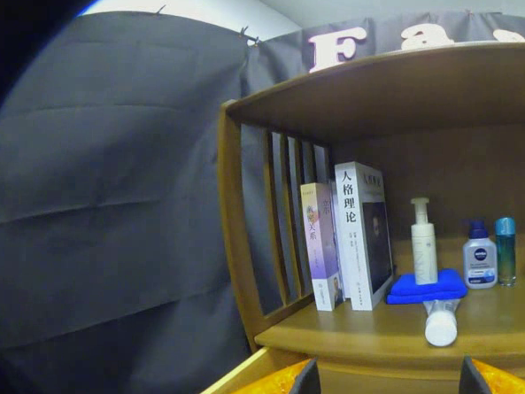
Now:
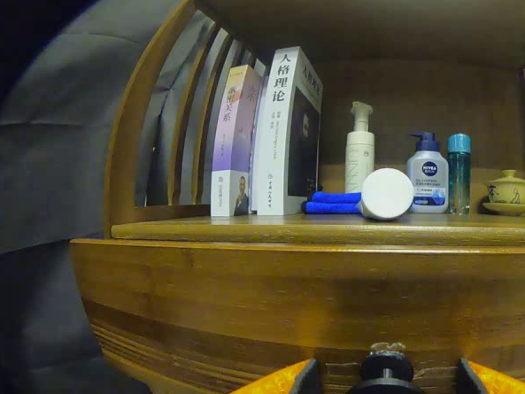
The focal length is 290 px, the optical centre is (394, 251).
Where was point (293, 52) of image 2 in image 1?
[351, 169]
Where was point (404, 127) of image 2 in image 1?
[458, 203]
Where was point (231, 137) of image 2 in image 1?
[321, 251]
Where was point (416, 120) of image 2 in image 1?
[468, 189]
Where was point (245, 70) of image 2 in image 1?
[314, 187]
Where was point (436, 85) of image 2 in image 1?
[482, 154]
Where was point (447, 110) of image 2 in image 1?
[495, 175]
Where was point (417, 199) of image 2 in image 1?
[472, 279]
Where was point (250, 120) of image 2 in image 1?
[330, 230]
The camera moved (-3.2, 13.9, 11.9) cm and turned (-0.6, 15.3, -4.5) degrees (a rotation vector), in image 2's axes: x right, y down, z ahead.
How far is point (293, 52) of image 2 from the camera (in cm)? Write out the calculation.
Match in image 1: (351, 169)
Lens distortion: too large to triangulate
Depth: about 27.6 cm
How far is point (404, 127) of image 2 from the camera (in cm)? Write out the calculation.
Match in image 1: (458, 203)
Lens distortion: too large to triangulate
Depth: about 48.7 cm
